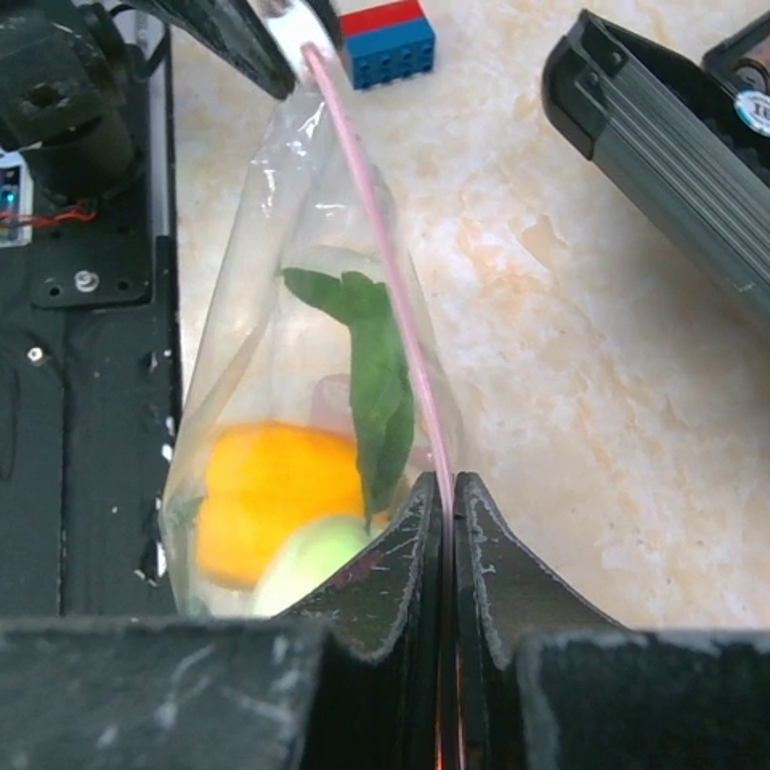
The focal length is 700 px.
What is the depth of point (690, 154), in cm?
30.2
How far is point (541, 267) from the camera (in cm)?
47.6
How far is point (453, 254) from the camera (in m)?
0.472
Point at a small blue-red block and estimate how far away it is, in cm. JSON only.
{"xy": [387, 55], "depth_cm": 48.5}
